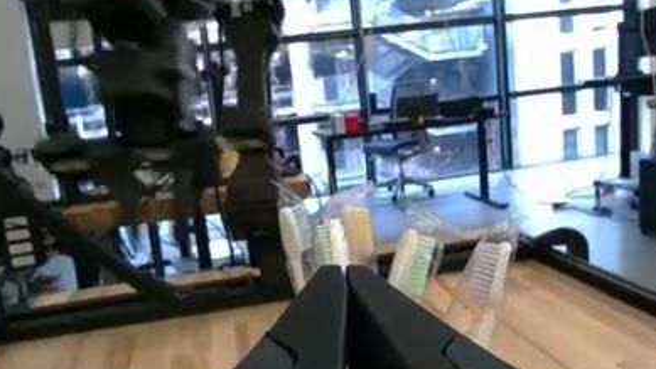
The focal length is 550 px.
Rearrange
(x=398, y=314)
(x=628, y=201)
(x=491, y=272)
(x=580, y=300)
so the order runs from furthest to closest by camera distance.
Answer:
(x=628, y=201) > (x=580, y=300) > (x=491, y=272) > (x=398, y=314)

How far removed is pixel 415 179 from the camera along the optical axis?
4766 millimetres

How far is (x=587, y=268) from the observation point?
26.42 inches

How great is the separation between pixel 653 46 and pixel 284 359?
14.481 ft

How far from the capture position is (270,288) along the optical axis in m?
0.706

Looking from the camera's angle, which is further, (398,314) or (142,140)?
(142,140)

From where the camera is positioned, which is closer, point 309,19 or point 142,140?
point 142,140

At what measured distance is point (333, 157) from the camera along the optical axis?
14.873ft

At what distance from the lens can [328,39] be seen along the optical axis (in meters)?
4.679

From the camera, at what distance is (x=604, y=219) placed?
3658 millimetres

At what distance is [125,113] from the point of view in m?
0.428

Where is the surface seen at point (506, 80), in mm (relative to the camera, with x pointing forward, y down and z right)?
(4943, -922, 1570)

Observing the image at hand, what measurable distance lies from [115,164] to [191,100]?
82mm

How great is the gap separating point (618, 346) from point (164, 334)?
48.0 cm

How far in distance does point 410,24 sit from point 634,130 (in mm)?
1954

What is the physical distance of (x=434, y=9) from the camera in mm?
4783

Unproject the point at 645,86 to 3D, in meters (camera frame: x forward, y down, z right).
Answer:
(3.809, -0.660, 2.139)

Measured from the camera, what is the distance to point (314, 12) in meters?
4.627

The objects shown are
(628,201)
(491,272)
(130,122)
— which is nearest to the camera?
(491,272)

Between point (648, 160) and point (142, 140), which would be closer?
point (142, 140)

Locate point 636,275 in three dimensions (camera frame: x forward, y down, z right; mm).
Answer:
(2722, 445, 1502)

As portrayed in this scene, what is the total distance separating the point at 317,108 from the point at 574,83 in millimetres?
2321

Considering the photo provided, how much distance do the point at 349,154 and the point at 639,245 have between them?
2.262m
